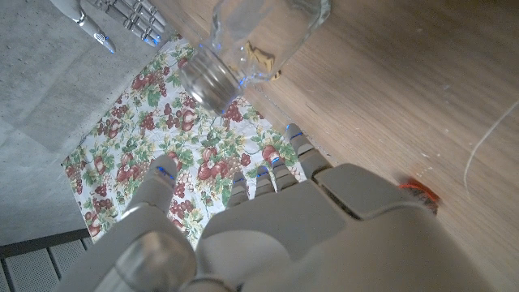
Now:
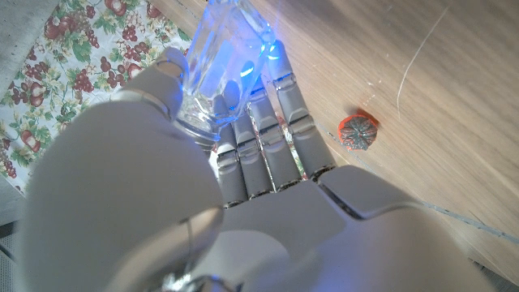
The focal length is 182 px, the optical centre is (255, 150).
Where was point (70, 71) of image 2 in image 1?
[141, 113]
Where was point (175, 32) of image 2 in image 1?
hidden
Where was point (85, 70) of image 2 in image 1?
[152, 113]
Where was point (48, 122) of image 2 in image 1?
[115, 152]
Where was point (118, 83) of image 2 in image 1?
[174, 125]
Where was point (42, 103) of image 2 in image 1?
[116, 136]
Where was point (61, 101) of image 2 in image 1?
[129, 136]
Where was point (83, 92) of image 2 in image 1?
[146, 130]
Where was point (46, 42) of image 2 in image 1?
[131, 91]
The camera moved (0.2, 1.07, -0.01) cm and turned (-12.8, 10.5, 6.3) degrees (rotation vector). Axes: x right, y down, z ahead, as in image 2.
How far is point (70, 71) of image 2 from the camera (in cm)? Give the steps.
In image 1: (141, 113)
Lens distortion: small, but non-square pixels can throw off triangulation
Depth ~ 70.7 cm
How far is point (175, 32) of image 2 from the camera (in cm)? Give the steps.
In image 1: hidden, so can't triangulate
Depth ~ 66.5 cm
